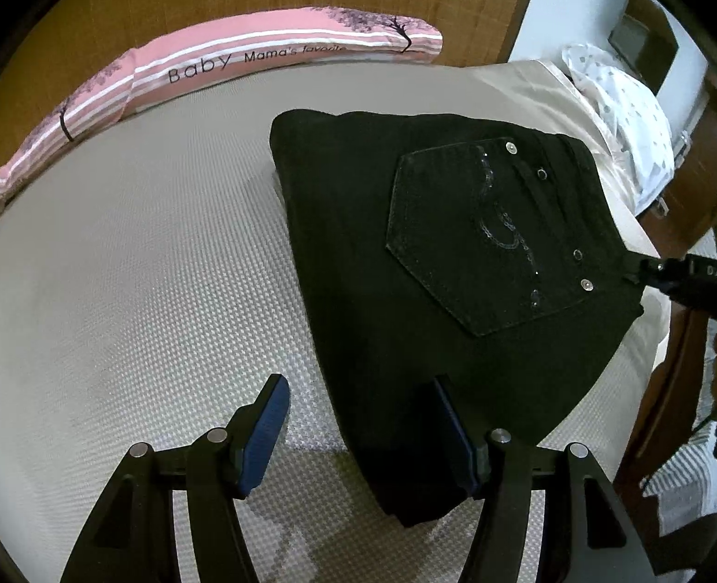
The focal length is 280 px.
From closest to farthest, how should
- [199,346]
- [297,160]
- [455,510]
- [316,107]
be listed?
1. [455,510]
2. [199,346]
3. [297,160]
4. [316,107]

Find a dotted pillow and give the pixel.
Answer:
[623,108]

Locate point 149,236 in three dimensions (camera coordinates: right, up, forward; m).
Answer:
(-0.148, 0.041, 0.161)

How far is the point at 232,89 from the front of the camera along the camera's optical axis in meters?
0.294

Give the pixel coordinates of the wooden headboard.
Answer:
(101,20)

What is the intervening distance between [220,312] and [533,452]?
153mm

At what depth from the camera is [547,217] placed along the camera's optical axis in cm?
16.0

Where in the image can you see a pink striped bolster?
(245,57)

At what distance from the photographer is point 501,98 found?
1.310ft

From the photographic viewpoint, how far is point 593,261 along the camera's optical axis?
5.99 inches

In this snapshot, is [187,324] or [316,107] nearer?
[187,324]

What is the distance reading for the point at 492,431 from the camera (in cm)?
7.0

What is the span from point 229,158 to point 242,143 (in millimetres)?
25

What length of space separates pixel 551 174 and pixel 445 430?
8.06 inches

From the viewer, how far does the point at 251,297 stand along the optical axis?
14.7cm

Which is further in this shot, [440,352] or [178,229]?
[178,229]

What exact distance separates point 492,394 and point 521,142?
0.186 metres

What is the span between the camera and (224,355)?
5.12 inches

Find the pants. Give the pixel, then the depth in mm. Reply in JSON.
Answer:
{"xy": [448, 251], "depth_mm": 140}

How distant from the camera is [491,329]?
12.5cm

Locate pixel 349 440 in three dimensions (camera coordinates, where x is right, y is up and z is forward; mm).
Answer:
(-4, -61, 107)
